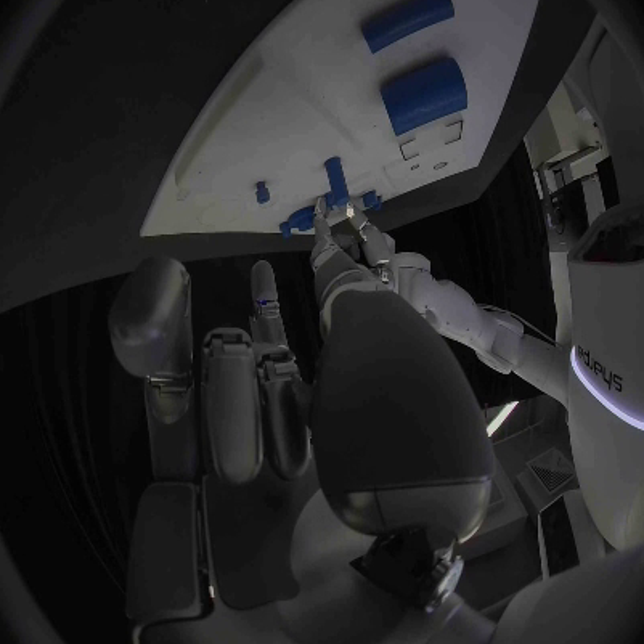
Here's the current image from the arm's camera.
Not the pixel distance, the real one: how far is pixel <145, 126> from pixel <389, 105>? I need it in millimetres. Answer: 159
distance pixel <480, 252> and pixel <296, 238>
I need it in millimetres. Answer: 1329
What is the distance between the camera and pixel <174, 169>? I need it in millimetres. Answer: 125
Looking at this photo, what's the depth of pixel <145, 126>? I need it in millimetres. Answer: 85
